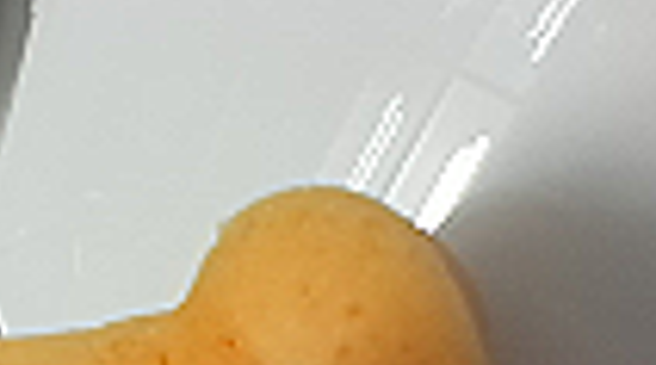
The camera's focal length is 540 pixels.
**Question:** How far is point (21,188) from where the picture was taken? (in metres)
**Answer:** 0.321 metres

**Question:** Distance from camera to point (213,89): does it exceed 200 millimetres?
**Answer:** yes

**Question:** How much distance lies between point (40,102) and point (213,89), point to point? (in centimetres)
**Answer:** 13.7 centimetres

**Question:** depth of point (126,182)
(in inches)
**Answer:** 11.0 inches

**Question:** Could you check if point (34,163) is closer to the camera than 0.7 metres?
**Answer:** yes

